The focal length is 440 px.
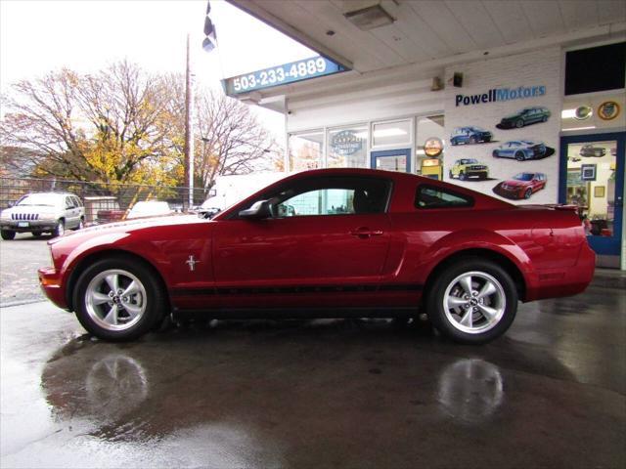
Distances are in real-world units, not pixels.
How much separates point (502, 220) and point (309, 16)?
4843 millimetres

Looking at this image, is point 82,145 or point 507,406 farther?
point 82,145

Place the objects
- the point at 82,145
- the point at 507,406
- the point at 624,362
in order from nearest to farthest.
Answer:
the point at 507,406
the point at 624,362
the point at 82,145

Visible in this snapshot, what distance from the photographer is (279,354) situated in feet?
12.2

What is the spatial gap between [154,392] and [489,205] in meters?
3.19

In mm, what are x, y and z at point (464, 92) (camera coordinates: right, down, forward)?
(3053, -2875, 8859)

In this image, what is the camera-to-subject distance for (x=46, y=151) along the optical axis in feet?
85.7

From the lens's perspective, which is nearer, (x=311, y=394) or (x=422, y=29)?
(x=311, y=394)

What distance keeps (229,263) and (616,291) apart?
5833 millimetres

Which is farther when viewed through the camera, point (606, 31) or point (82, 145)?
point (82, 145)

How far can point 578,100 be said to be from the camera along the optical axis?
792 cm

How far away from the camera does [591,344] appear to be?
157 inches

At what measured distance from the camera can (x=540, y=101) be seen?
26.3 feet

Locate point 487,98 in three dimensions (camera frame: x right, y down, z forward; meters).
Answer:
(3.42, -2.67, 8.58)

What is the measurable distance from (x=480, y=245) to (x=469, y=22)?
4.97 meters

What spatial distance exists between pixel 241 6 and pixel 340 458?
642 centimetres

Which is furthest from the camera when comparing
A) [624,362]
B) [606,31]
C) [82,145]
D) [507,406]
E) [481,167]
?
[82,145]

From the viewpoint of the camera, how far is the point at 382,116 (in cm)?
1051

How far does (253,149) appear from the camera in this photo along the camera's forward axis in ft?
110

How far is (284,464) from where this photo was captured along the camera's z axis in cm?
222

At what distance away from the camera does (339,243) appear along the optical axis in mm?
3828

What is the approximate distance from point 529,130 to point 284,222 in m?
6.28

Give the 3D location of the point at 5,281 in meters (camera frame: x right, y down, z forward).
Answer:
(-4.95, 0.76, 7.06)
